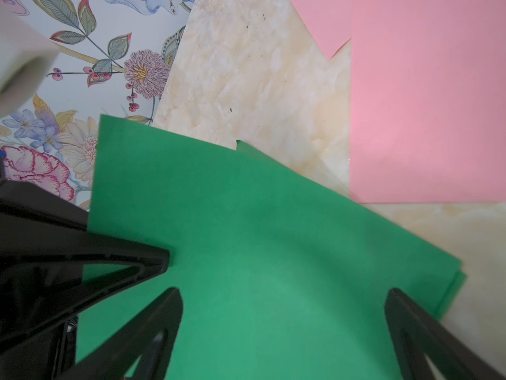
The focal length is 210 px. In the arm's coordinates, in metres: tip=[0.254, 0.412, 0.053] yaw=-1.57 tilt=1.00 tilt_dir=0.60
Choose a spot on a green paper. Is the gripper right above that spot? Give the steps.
Green paper: pixel (289, 263)
Where the gripper would land: (326, 293)
Offset right in the image ≈ -0.024 m
Offset up in the image ≈ 0.015 m
Image right, in the arm's axes = (cos(yaw), sin(yaw)) = (cos(-1.57), sin(-1.57)) = (0.001, -1.000)
Image up, in the arm's axes = (-sin(yaw), cos(yaw)) = (1.000, 0.001)
Move = offset right × image right + offset up × image up = -0.024 × (0.001, -1.000) + 0.015 × (1.000, 0.001) = (0.015, 0.024) m
Target = tip + move = (0.254, 0.412) + (0.015, 0.024) = (0.269, 0.436) m
Length of the move = √(0.015² + 0.024²) = 0.028 m
Lined up (within 0.02 m)? 0.028 ≥ 0.02, so no
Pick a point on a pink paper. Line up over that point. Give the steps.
Pink paper: pixel (325, 15)
Where the gripper would land: (326, 293)
Offset right in the image ≈ 0.012 m
Offset up in the image ≈ 0.188 m
Image right, in the arm's axes = (cos(yaw), sin(yaw)) = (cos(-1.57), sin(-1.57)) = (0.001, -1.000)
Image up, in the arm's axes = (-sin(yaw), cos(yaw)) = (1.000, 0.001)
Move = offset right × image right + offset up × image up = 0.012 × (0.001, -1.000) + 0.188 × (1.000, 0.001) = (0.188, -0.012) m
Target = tip + move = (0.254, 0.412) + (0.188, -0.012) = (0.442, 0.400) m
Length of the move = √(0.188² + (-0.012)²) = 0.188 m
Lined up before moving (within 0.02 m)? 0.188 ≥ 0.02, so no
